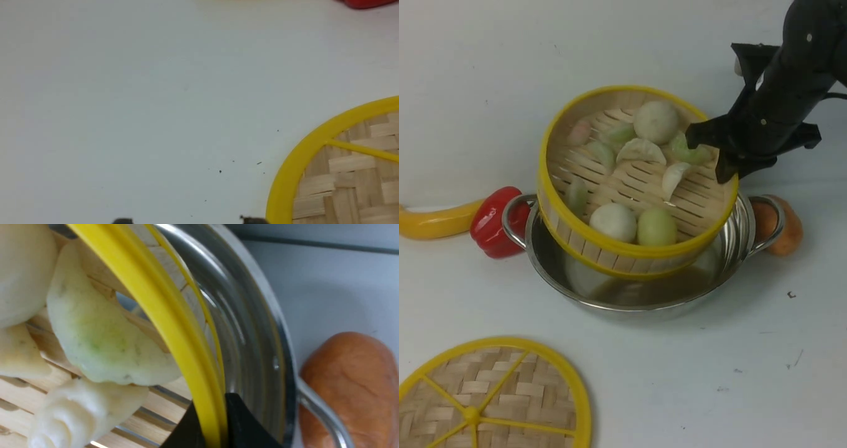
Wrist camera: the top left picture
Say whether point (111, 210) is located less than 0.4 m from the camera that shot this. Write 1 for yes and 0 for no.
1
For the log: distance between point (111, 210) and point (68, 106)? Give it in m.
0.119 m.
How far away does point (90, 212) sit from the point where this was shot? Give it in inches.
12.2 in.
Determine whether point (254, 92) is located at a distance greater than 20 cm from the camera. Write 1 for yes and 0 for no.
1
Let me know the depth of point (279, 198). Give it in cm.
28.2 cm.
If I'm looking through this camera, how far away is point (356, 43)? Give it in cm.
42.1 cm.
